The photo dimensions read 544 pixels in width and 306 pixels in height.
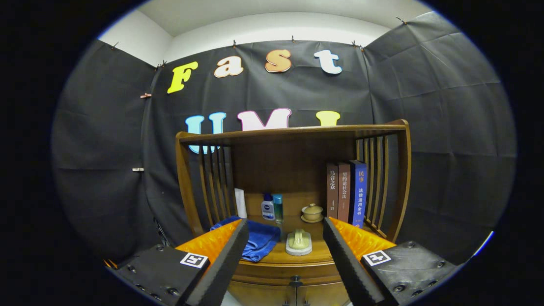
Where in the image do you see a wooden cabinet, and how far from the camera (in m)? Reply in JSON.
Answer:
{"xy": [289, 168], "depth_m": 0.661}

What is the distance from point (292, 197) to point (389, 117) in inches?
34.23

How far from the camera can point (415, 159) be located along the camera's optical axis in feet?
2.081

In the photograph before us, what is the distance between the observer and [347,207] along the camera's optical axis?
0.459 meters

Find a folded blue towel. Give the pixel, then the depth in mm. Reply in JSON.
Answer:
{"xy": [257, 240], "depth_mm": 378}

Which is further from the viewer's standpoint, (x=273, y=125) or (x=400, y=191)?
(x=273, y=125)

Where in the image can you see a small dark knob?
(295, 281)

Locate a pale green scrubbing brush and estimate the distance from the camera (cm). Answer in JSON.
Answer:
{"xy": [299, 242], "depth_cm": 36.9}

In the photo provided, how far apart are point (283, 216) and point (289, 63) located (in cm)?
117.3

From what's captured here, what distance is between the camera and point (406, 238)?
57.9 cm

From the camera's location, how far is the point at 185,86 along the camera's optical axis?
1080mm

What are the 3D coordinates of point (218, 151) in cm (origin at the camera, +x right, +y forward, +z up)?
(-20.3, 59.2, 0.6)

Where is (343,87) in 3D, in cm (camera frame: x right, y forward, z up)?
(50.3, 99.1, 54.5)

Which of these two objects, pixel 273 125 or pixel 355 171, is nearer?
pixel 355 171

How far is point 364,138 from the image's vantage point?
0.518 metres

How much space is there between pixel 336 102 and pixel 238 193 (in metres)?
0.897

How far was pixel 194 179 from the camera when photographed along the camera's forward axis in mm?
1015

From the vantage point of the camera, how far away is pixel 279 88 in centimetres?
102.3

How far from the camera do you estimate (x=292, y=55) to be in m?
1.064

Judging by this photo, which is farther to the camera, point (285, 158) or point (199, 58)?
point (199, 58)

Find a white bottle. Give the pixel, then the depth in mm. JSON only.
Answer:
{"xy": [268, 207], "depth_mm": 622}

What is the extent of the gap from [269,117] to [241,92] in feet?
1.018

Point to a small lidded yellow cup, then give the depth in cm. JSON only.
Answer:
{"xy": [312, 212], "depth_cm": 54.4}
